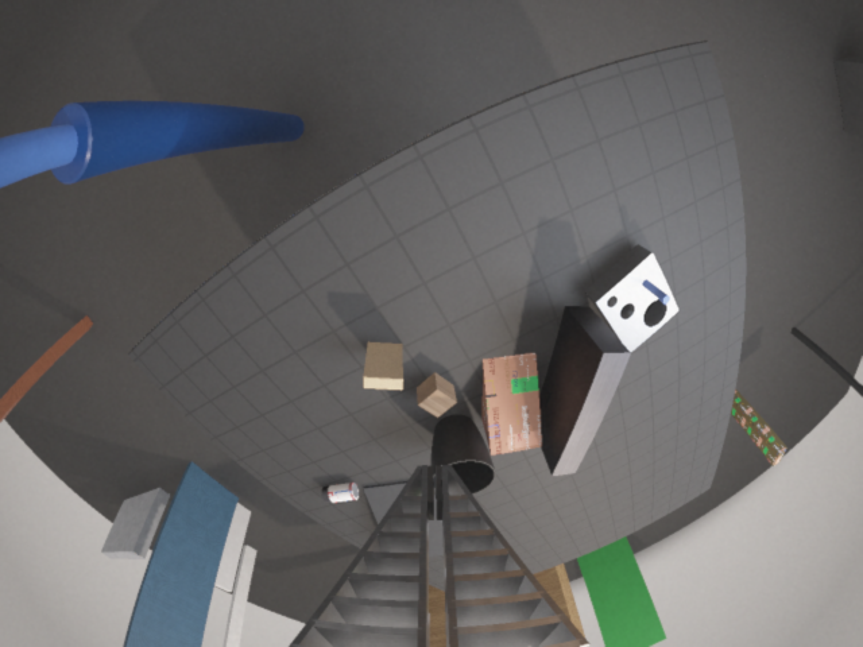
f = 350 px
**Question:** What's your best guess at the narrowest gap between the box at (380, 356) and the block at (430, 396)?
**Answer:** 4.3 centimetres

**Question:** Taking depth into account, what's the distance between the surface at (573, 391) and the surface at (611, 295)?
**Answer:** 10.4 centimetres

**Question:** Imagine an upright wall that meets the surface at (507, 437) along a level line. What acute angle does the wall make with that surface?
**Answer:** 59°

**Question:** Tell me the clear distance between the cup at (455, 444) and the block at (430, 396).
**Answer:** 2.6 centimetres

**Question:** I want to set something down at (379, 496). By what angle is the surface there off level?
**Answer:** 16°

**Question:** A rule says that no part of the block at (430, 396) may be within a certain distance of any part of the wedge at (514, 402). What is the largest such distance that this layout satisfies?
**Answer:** 3.4 centimetres

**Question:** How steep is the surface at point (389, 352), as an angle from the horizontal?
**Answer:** 90°

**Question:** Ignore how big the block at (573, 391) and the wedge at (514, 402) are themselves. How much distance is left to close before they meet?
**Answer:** 0.8 centimetres

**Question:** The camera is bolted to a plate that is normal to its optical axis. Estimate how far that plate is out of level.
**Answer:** 30°

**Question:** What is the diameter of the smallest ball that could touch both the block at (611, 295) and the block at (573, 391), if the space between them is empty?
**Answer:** 0.5 centimetres

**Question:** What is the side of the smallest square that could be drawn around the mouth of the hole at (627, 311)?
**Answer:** 2.1 centimetres

